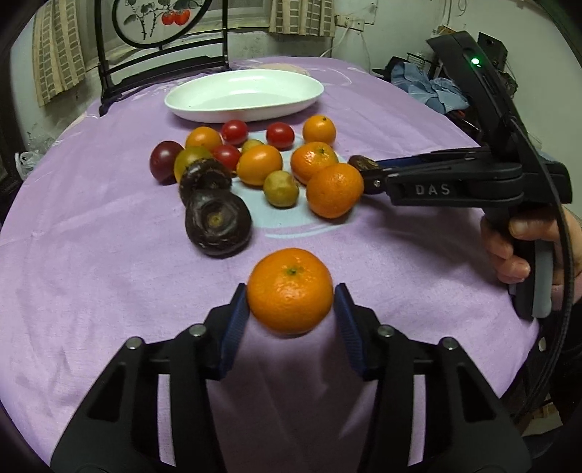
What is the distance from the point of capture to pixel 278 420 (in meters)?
0.083

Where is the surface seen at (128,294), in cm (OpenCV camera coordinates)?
(-11.1, 4.3, 11.9)

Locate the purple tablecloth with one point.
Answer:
(91, 277)

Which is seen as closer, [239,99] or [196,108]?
[196,108]

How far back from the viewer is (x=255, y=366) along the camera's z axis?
4.04 inches

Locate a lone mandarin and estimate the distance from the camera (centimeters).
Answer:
(290, 290), 9.8 centimeters

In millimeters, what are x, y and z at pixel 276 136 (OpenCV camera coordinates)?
(-15, -98, 218)

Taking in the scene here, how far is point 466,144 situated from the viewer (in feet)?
1.030

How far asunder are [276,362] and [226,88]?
0.438 metres

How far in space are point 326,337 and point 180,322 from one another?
0.283 ft

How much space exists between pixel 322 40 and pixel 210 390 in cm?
143.8

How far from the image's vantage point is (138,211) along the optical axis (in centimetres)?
16.4

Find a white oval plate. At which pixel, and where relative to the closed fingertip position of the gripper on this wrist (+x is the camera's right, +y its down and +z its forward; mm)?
(244,95), offset (-81, -270, 202)

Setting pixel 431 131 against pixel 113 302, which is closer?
pixel 113 302

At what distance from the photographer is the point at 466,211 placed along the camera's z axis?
7.36 inches

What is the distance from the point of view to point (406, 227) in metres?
0.170

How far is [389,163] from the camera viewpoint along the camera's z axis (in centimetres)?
19.2

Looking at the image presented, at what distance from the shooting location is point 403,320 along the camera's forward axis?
11.9 cm

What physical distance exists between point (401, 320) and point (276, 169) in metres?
0.146

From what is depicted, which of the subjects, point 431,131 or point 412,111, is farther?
point 412,111
